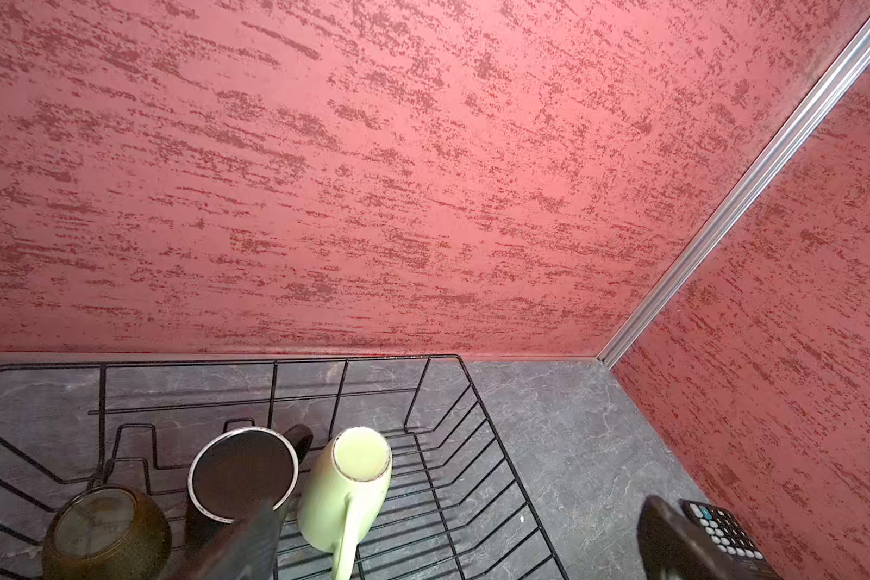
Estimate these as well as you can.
### Compute the displacement from the fingertips to the amber tumbler in the end-effector frame.
240mm left; 156mm down; 94mm forward.

### How far should the hand move laterally to line up with the black mug at column 243, row 476?
173mm left.

### How far is the black mug at column 243, row 476 in front of your fingers, counting only the gripper's forward direction?
Approx. 146mm.

### State whether the pale green mug at column 345, row 494 appears left or right of the gripper.
Left.

### How far forward must the end effector still travel before its fingertips draw level with the pale green mug at column 345, row 494?
Approx. 158mm.

